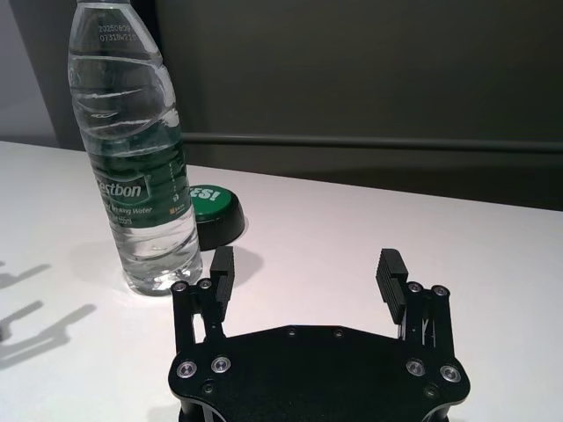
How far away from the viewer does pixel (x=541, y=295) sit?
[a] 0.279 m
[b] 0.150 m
[a] 0.279 m
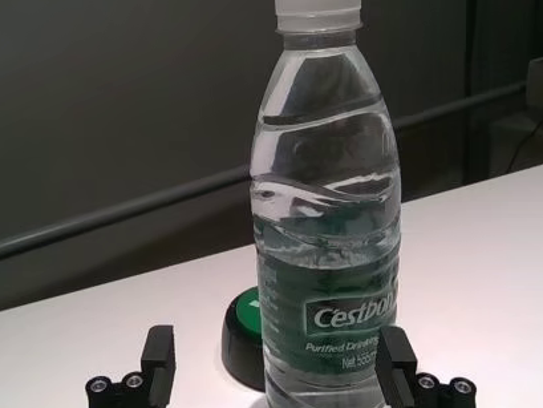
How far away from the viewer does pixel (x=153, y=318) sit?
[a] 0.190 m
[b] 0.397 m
[b] 0.397 m
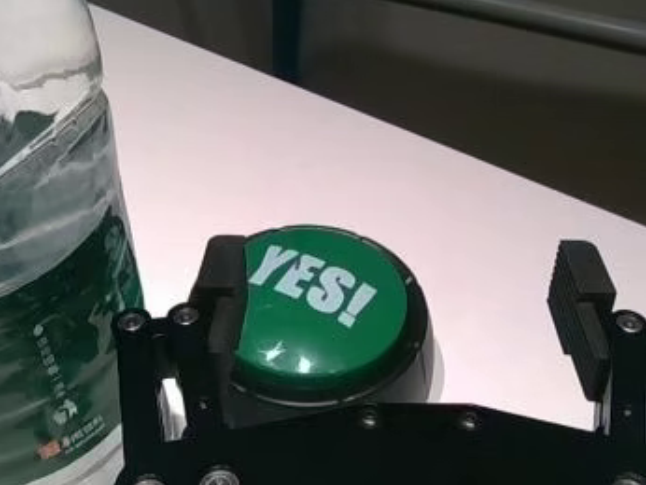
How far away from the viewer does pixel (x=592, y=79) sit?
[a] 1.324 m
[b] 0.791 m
[b] 0.791 m
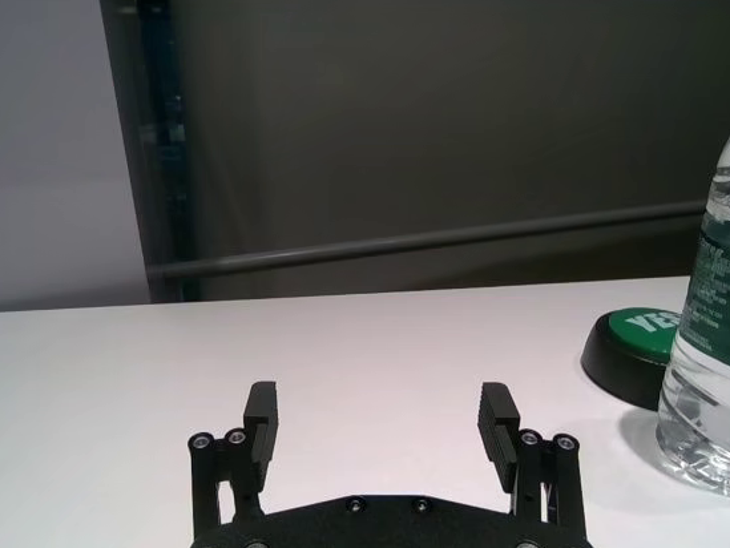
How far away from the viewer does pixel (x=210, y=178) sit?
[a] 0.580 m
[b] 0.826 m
[b] 0.826 m
